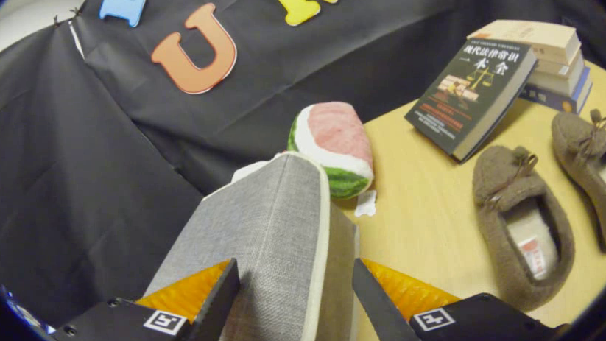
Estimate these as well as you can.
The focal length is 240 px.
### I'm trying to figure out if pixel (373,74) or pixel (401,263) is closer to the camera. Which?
pixel (401,263)

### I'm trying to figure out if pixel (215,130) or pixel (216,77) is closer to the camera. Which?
pixel (216,77)

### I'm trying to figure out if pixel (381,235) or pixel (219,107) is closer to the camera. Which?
pixel (381,235)

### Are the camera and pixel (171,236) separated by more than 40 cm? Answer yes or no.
yes

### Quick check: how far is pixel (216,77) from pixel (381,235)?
72.4 cm

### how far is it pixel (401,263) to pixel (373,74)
58.8 cm

